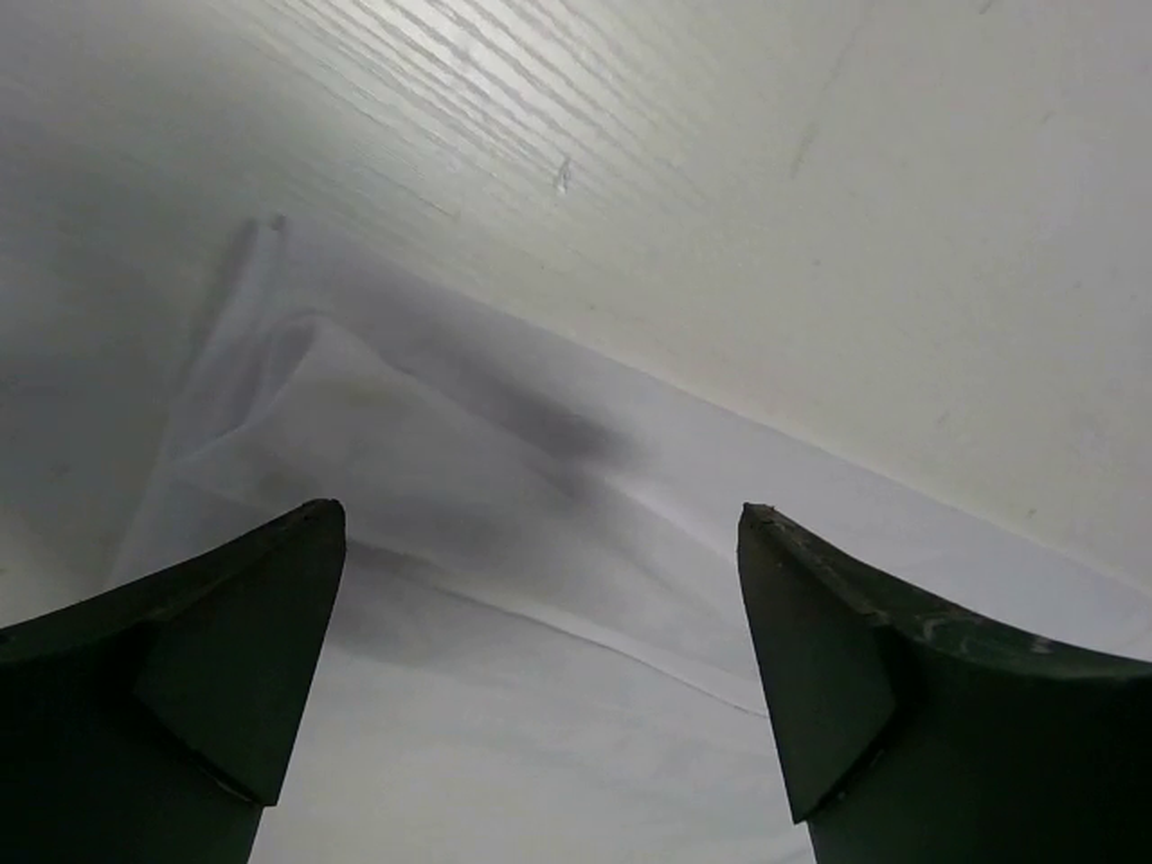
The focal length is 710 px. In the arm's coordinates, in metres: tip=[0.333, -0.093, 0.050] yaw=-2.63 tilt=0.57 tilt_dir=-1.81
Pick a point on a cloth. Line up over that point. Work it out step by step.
Cloth: at (537, 684)
Spot straight below the gripper: (481, 440)
Error right in the image ≈ 0.015 m
Error up in the image ≈ -0.094 m
Image right, in the arm's axes = (cos(yaw), sin(yaw)) = (cos(-2.63), sin(-2.63)) = (-0.872, -0.490)
Image up, in the arm's axes = (-sin(yaw), cos(yaw)) = (0.490, -0.872)
Move = error right × image right + error up × image up = 0.015 × (-0.872, -0.490) + (-0.094) × (0.490, -0.872) = (-0.059, 0.075) m
Goal = tip + move = (0.333, -0.093) + (-0.059, 0.075) = (0.274, -0.018) m
Length of the move = √((-0.059)² + 0.075²) = 0.095 m
Lined up before moving (within 0.02 m)? 0.095 ≥ 0.02, so no
